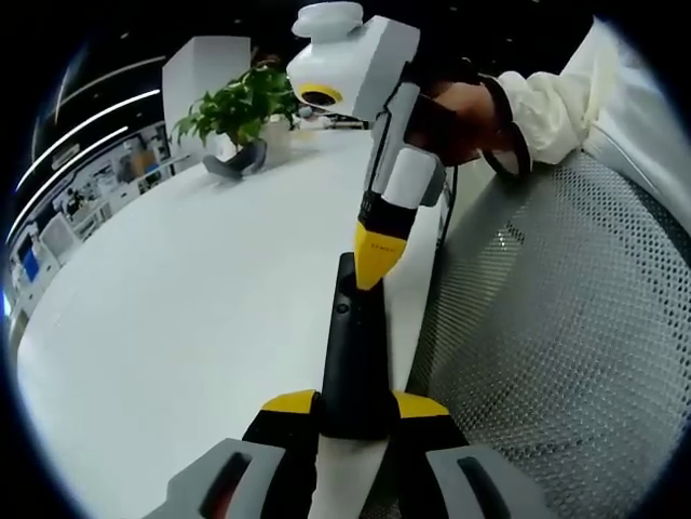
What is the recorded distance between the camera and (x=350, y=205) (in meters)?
0.313

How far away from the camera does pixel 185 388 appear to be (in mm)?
115

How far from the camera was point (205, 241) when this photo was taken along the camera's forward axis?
257 mm

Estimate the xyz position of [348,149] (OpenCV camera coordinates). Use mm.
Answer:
(-31, -411, 654)

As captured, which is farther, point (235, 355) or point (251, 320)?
point (251, 320)

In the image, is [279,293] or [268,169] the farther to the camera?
[268,169]

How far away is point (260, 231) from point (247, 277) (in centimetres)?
8.6

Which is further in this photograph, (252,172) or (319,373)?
(252,172)

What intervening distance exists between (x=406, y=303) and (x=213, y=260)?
21.4cm

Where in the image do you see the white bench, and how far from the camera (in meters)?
(194, 292), 0.187 meters

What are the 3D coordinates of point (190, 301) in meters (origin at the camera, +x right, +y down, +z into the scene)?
(-0.162, 0.023, 0.178)

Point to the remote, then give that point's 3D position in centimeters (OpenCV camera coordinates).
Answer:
(354,345), at (-0.2, 4.2, 13.6)

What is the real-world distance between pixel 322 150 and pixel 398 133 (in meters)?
0.673

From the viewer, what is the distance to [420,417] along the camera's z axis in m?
0.077

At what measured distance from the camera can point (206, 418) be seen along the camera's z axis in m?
0.102

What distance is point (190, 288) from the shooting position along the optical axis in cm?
19.1

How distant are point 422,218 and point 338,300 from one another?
18.5 cm

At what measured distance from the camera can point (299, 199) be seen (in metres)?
0.338

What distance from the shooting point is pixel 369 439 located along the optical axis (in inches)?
3.93
